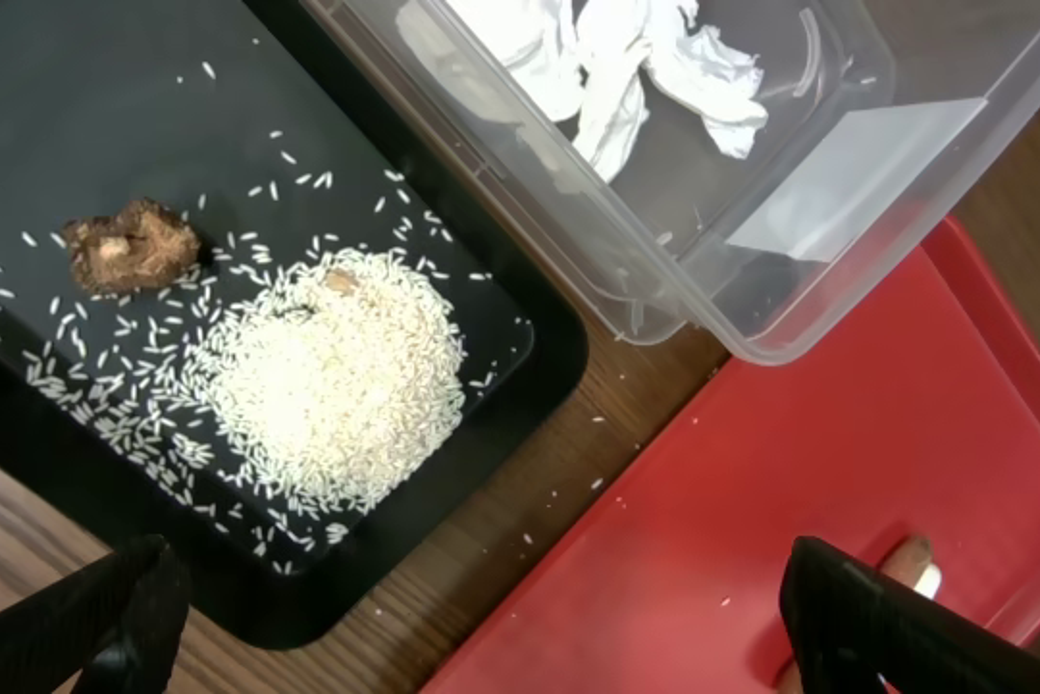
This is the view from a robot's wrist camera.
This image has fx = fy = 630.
Edge to edge, how wide is the rice at <339, 376>? Give it in metres. Round it.
0.11 meters
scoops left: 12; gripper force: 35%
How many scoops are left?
12 scoops
Tell me how far into the scene the rice at <339, 376> sits, measured from the camera. Give it in metres. Round it.
0.27 meters
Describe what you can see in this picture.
A black tray holds a heap of white rice with loose grains scattered around it, along with a rough brown lump. Beside it are a clear plastic container with crumpled white material inside and a red tray with a brown and white object on it. Dark gripper fingers show at the bottom left and bottom right.
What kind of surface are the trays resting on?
They are resting on a brown surface with a wood grain.
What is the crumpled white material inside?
It is inside the clear plastic container.
